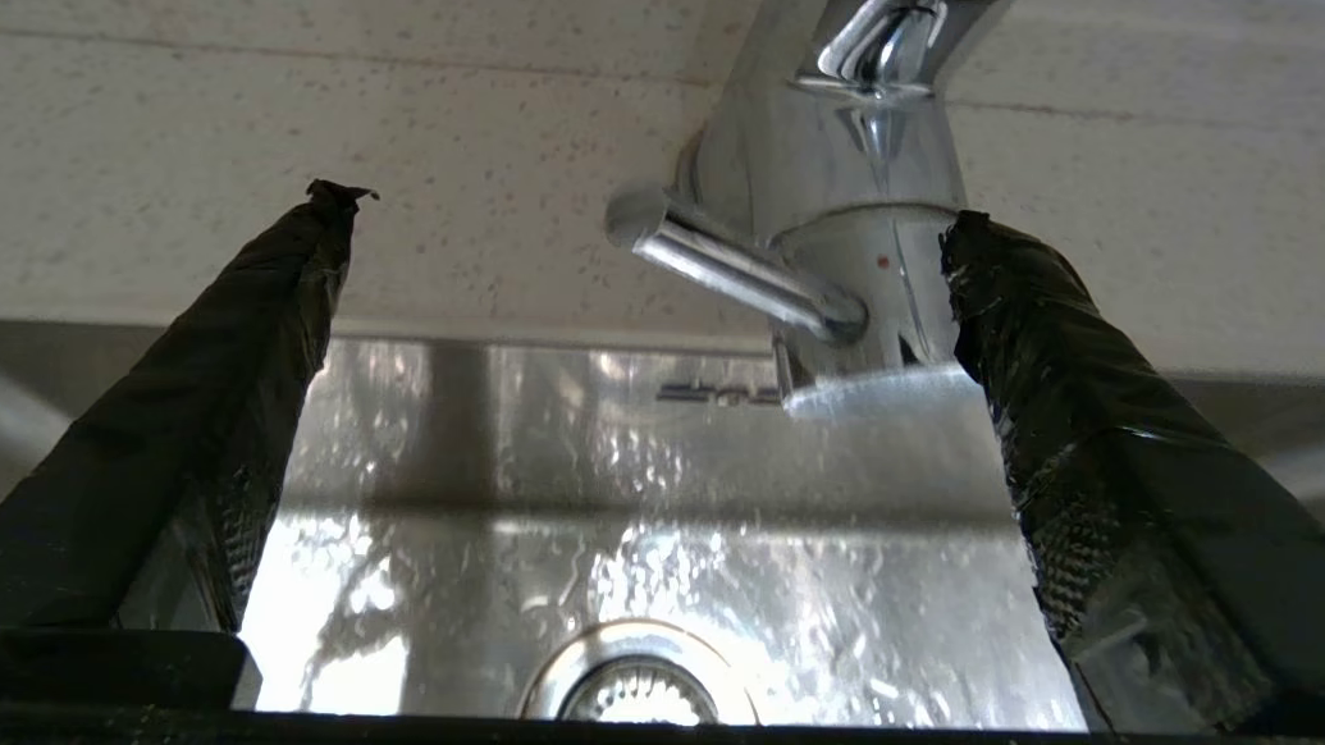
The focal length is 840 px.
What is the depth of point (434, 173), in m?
0.263
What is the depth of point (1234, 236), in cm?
27.6
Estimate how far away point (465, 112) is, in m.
0.273
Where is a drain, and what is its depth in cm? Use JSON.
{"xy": [636, 672], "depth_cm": 39.2}
